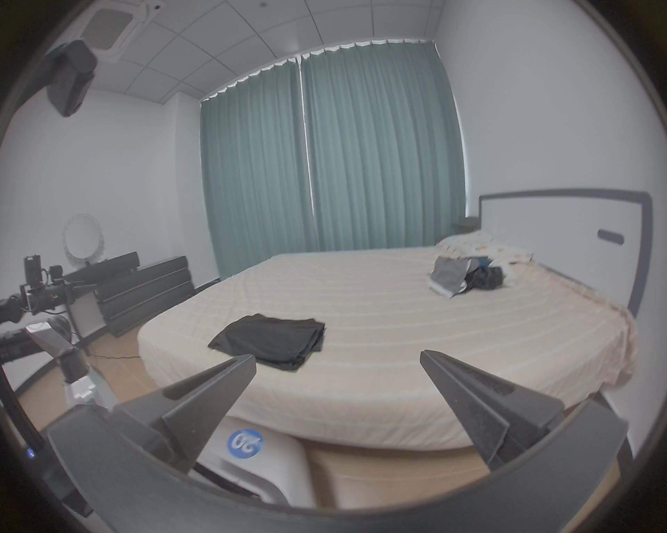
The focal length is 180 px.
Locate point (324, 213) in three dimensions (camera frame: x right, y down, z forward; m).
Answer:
(-0.098, -0.602, 1.968)

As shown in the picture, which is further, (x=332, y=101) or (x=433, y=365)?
(x=332, y=101)

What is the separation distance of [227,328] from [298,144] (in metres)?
2.02

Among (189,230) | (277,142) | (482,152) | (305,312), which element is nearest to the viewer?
(305,312)

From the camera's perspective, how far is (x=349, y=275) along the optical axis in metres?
0.99

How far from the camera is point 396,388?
0.30m

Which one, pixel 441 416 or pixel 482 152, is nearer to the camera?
pixel 441 416

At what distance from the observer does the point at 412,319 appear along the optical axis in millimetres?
523

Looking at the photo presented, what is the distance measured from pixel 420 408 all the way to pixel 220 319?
2.314 feet

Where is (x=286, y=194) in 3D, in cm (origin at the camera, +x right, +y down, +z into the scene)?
(-54.0, -85.1, 198.0)

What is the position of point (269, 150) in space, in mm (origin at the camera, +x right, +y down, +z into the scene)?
(-765, -1390, 1856)

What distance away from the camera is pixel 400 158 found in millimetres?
1632

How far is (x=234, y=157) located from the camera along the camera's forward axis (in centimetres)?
195.4

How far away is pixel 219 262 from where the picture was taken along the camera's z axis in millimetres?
2444

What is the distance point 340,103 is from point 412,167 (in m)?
1.07

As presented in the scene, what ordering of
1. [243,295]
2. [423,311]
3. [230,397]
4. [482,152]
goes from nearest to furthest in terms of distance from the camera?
1. [230,397]
2. [423,311]
3. [243,295]
4. [482,152]

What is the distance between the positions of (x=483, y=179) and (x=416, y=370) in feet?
5.92

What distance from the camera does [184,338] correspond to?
485 mm

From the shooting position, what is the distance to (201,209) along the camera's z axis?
2.16m

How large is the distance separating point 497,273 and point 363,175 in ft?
5.20

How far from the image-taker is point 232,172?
2022 millimetres

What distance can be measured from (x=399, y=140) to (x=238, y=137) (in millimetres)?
1984
